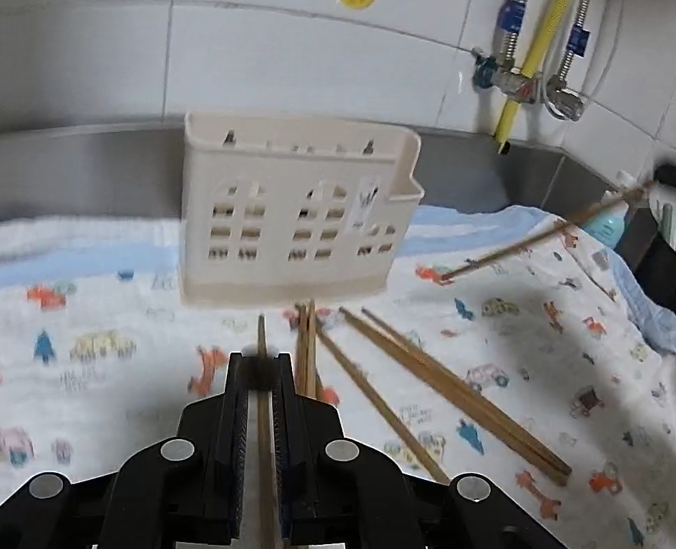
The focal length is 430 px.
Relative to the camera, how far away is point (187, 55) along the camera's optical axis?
329mm

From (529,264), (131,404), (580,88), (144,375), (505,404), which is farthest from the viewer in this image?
(580,88)

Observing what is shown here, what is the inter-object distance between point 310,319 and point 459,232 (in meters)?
0.289

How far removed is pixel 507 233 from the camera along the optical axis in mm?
590

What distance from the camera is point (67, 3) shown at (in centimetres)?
24.3

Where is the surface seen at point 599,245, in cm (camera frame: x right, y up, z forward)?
(39.9, 3.8, 55.5)

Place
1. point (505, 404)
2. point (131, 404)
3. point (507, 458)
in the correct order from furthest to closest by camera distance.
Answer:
1. point (505, 404)
2. point (507, 458)
3. point (131, 404)

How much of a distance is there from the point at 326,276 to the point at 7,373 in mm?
267

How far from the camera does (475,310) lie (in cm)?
43.0

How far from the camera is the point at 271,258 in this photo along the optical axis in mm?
329

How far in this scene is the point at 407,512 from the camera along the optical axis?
6.7 centimetres

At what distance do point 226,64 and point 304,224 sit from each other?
0.583 ft

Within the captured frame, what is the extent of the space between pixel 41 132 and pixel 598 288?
2.304 ft

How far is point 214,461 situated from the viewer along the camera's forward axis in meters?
0.078

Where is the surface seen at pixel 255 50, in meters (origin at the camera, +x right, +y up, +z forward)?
(-0.071, 0.211, 0.356)

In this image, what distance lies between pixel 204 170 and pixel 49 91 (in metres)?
0.186

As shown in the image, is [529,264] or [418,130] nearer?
[418,130]

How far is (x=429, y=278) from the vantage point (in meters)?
0.454

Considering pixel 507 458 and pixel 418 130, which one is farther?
pixel 418 130

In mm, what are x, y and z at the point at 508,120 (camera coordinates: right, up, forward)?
(252, 214, 552)

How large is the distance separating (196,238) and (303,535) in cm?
26.1

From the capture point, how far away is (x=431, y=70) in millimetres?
461

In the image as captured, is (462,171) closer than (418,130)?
No
